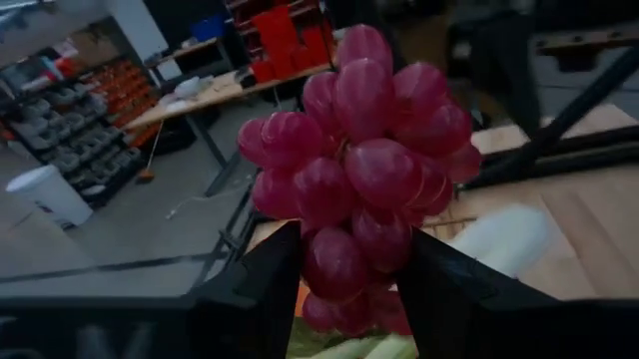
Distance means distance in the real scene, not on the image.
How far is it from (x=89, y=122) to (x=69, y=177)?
650 mm

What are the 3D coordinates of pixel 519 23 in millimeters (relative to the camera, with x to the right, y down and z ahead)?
(129, -103, 208)

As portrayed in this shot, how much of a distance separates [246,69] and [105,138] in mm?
2375

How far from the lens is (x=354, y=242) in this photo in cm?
9.1

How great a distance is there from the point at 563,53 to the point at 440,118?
20.2 centimetres

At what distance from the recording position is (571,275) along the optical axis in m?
0.388

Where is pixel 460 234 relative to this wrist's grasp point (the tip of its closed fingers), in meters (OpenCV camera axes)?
(0.106, 0.025, 0.159)

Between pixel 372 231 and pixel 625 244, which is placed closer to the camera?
pixel 372 231

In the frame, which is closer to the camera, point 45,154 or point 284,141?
point 284,141

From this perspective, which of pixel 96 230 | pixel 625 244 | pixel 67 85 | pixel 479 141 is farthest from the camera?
pixel 67 85

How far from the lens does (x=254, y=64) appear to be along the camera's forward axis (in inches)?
80.49

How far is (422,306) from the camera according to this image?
0.082 m

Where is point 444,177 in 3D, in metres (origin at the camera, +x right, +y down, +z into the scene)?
(0.038, -0.002, 0.099)

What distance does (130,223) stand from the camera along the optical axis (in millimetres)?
2945

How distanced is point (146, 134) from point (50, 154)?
1.073 metres

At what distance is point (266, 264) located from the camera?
0.238ft

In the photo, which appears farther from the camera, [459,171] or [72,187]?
[72,187]

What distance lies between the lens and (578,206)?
1.521ft

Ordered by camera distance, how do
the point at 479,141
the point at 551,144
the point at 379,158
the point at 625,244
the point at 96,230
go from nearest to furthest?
1. the point at 379,158
2. the point at 625,244
3. the point at 551,144
4. the point at 479,141
5. the point at 96,230

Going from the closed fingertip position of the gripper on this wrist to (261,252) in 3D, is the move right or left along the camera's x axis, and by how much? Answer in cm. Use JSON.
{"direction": "left", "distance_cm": 2.5}

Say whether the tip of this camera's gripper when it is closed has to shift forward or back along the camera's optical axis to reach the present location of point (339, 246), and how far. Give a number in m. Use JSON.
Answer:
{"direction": "back", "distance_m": 0.020}

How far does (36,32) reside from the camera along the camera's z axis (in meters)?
3.786

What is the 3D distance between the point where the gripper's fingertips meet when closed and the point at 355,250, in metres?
0.020

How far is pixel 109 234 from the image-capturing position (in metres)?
2.922

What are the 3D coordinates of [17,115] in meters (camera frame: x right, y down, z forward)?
(-2.932, -0.648, 3.085)

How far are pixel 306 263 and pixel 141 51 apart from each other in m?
5.277

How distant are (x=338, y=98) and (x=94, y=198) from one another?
4220 millimetres
